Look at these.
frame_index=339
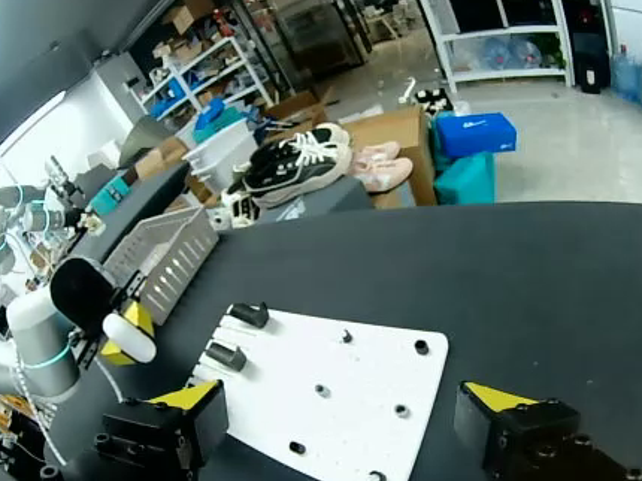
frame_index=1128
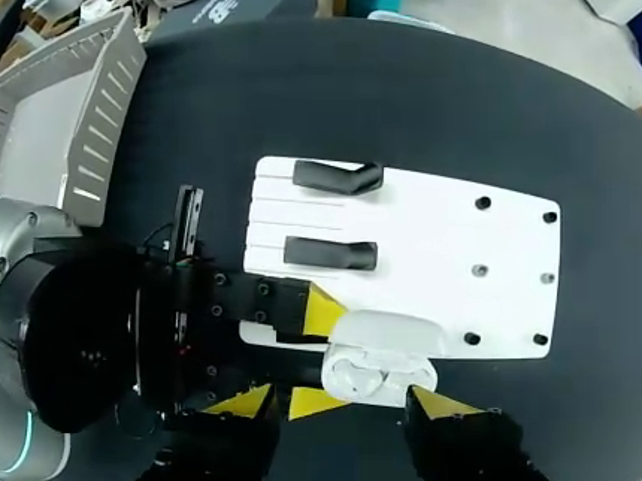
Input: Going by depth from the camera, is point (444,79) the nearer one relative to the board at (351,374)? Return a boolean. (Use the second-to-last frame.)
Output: false
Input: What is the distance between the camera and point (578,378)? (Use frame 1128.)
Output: 24.3 cm
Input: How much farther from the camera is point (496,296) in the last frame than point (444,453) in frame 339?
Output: 5.8 cm
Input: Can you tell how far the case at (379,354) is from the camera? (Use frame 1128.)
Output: 11.8 cm
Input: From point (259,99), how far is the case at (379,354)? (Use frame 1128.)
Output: 26.1 cm
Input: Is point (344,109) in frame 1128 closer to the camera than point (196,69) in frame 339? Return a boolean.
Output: true
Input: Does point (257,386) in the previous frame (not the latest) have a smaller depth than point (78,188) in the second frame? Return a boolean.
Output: false
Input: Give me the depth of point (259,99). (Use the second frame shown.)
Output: 28.2 cm
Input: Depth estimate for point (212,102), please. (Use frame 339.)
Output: 249.7 cm
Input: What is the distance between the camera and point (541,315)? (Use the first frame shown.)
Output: 23.1 cm
